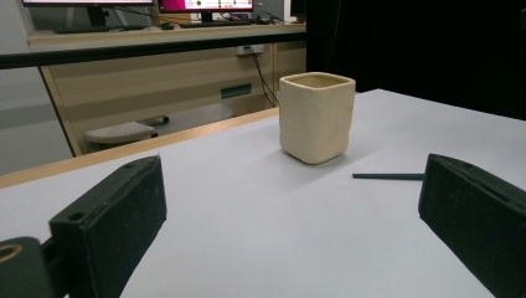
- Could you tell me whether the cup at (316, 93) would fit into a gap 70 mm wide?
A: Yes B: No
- B: No
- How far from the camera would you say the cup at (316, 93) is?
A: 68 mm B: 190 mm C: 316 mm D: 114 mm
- C: 316 mm
